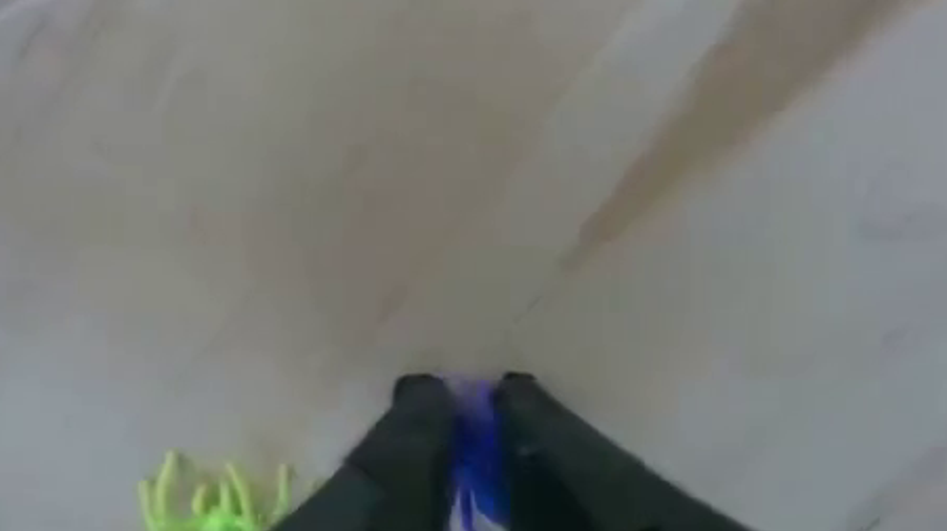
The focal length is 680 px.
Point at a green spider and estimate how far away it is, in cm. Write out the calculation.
Position in the image: (221, 521)
Edges: (139, 497), (288, 497)
Span in pixels = 288 - 139 = 149 px
Physical span ≈ 2.4 cm
Depth = focal length · physical span / span in pixels = 680 · 2.4 / 149 = 11.0 cm
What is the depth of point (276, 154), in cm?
8.5
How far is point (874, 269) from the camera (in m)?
0.09
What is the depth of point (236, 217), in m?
0.09
